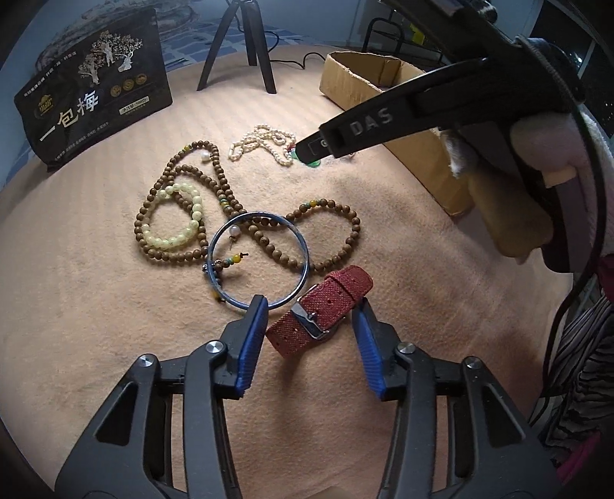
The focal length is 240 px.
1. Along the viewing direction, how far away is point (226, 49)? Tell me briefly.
Estimated at 42.6 centimeters.
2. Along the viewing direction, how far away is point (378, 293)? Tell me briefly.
Estimated at 16.1 centimeters.
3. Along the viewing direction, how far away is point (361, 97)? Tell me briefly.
Estimated at 22.2 centimeters.
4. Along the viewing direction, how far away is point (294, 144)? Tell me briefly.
Estimated at 22.6 centimeters.
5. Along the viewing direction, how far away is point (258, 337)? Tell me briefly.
Estimated at 9.5 centimeters.
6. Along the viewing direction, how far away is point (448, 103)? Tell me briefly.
Estimated at 5.6 centimeters.
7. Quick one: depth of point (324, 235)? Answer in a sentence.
I'd estimate 17.7 centimeters.
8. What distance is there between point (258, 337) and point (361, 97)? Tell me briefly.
Best guess: 25.2 centimeters.
